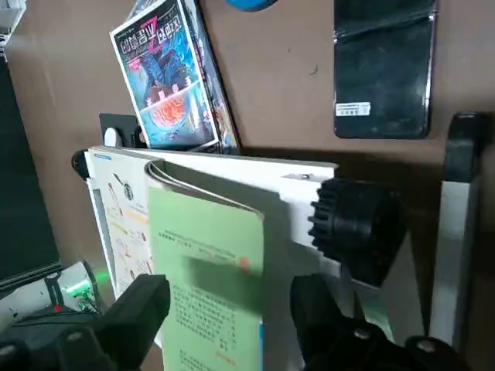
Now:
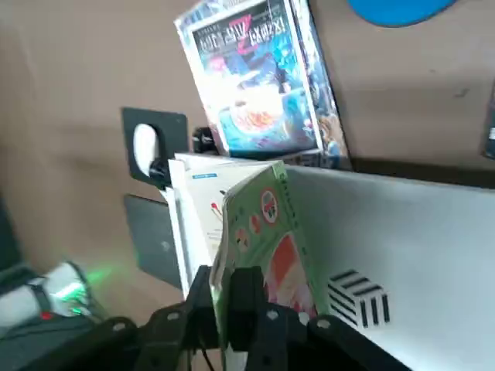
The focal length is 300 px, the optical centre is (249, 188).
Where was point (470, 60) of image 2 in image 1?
[315, 36]
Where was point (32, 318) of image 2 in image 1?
[45, 309]
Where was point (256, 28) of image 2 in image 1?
[161, 27]
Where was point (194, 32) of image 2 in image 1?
[115, 36]
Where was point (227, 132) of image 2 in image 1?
[148, 128]
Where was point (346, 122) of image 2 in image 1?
[235, 112]
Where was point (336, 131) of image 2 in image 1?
[226, 121]
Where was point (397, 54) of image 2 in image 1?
[262, 37]
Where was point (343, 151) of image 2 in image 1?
[234, 140]
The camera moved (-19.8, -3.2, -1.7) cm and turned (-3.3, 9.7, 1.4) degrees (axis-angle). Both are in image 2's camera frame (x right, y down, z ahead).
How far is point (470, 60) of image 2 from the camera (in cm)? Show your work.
Match in image 1: (315, 36)
Lens distortion: small
With the camera's turn undone = (315, 36) rotated by (3.3, -9.7, -1.4) degrees = (260, 16)
Parallax in x = 260 - 470 = -210 px
Pixels from centre = 260 - 249 = 11 px
Depth = (focal length * move right - pixels from centre * move ahead) / parallax = (300 * (-19.8) - 11 * (-1.7)) / (-210) = (-5940 - (-18.7)) / (-210) = -5921.3 / (-210) = 28.2 cm
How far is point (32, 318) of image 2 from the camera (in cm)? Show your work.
Match in image 1: (45, 309)
Lens distortion: small
With the camera's turn undone = (45, 309) rotated by (3.3, -9.7, -1.4) degrees = (-30, 311)
Parallax in x = -30 - 32 = -62 px
Pixels from centre = -30 - 249 = -279 px
Depth = (focal length * move right - pixels from centre * move ahead) / parallax = (300 * (-19.8) - (-279) * (-1.7)) / (-62) = (-5940 - 474.3) / (-62) = -6414.3 / (-62) = 103.5 cm
